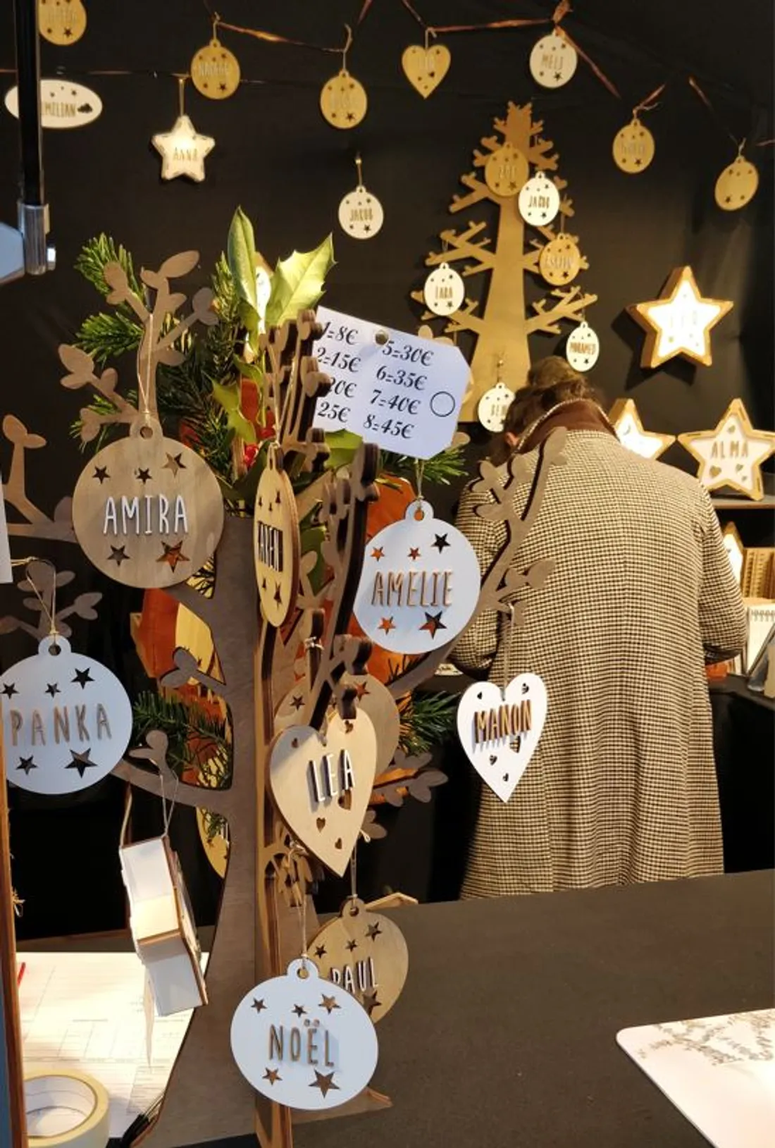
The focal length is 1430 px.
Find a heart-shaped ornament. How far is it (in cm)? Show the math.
Position in the image: (325, 784)
Edge pixels: (323, 862), (332, 717)
Size in pixels = √((332 - 323)² + (862 - 717)²) = 145 px
Physical size ≈ 8.9 cm
Depth = focal length · physical size / size in pixels = 1430 · 8.9 / 145 = 87.8 cm
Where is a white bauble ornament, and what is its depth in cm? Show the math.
Position in the image: (417, 583)
Edge pixels: (399, 652), (432, 507)
Size in pixels = √((432 - 399)² + (652 - 507)²) = 149 px
Physical size ≈ 9.3 cm
Depth = focal length · physical size / size in pixels = 1430 · 9.3 / 149 = 89.3 cm
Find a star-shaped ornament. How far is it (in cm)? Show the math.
Position in the image: (678, 321)
Edge pixels: (647, 366), (698, 288)
Size in pixels = √((698 - 647)² + (366 - 288)²) = 93 px
Physical size ≈ 16.0 cm
Depth = focal length · physical size / size in pixels = 1430 · 16.0 / 93 = 246.0 cm
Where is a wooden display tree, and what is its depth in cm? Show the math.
Position in the image: (506, 257)
Edge pixels: (472, 421), (513, 103)
Size in pixels = √((513 - 472)² + (421 - 103)²) = 321 px
Physical size ≈ 53.1 cm
Depth = focal length · physical size / size in pixels = 1430 · 53.1 / 321 = 236.6 cm
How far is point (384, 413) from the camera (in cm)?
88.8
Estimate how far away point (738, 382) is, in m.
2.563
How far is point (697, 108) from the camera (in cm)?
245.3
